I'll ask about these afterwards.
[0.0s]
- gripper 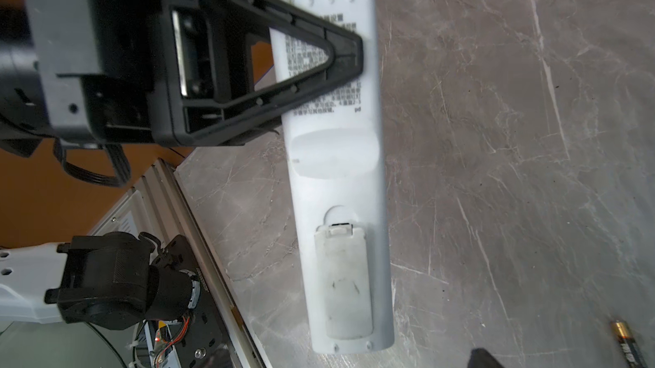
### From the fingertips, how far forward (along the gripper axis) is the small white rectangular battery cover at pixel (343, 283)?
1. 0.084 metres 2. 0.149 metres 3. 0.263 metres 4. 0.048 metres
4

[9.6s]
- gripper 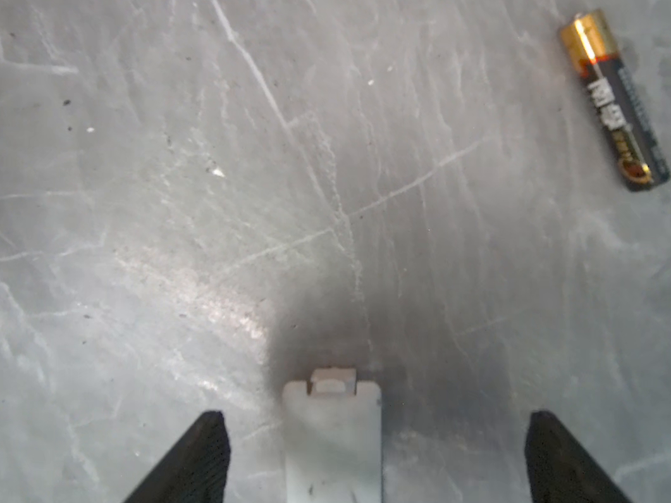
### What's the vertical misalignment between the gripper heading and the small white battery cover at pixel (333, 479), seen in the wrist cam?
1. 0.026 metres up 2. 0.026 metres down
2

